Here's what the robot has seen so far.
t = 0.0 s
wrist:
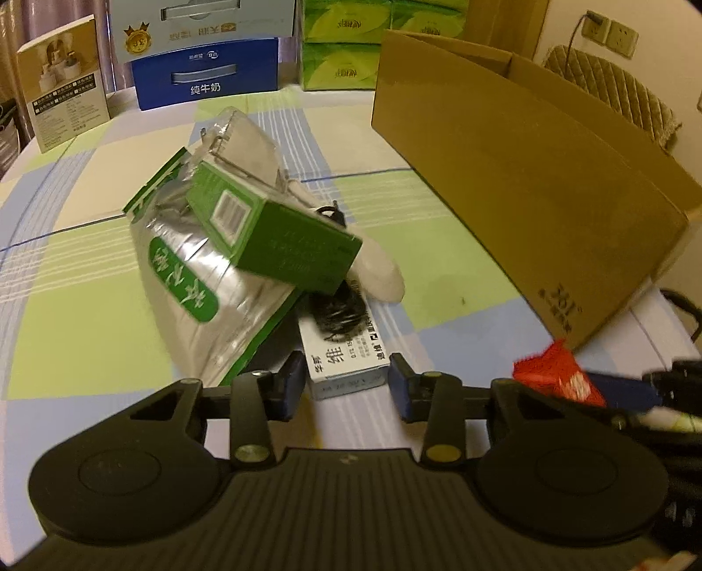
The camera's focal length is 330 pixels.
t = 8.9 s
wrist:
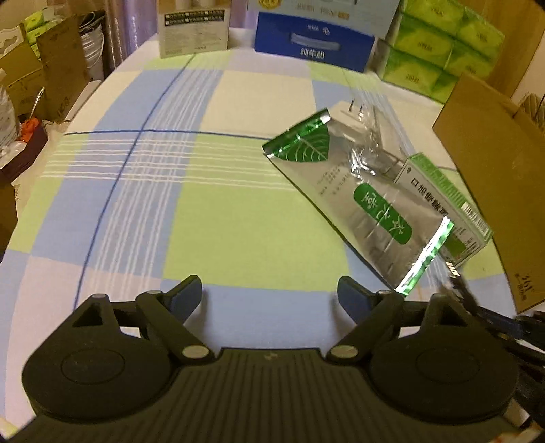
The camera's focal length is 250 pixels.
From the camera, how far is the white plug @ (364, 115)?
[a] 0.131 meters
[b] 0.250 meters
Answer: b
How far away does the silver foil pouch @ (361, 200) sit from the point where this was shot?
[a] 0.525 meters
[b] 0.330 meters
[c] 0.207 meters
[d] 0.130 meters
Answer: c
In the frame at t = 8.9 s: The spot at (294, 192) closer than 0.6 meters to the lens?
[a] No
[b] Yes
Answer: b
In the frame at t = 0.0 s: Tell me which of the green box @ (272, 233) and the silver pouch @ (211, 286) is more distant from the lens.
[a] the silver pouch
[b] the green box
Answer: a
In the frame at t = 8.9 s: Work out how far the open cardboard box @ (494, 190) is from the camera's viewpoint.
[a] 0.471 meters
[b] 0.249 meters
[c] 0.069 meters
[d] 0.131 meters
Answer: b
